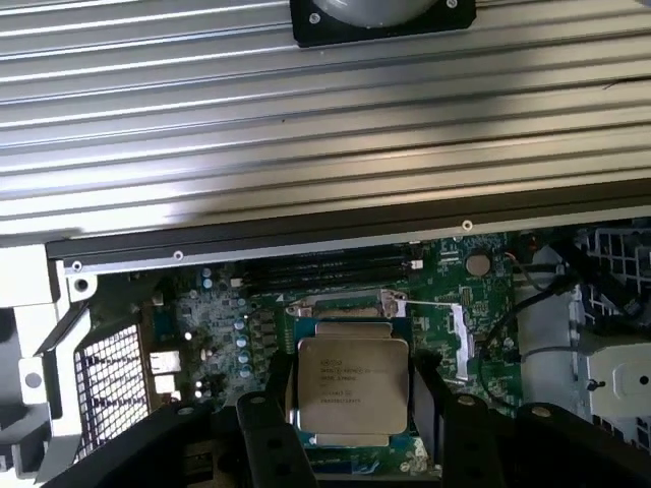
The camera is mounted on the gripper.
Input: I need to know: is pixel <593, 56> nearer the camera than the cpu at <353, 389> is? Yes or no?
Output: No
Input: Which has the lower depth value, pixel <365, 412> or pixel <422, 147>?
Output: pixel <365, 412>
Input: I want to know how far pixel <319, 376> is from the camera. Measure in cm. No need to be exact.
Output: 14
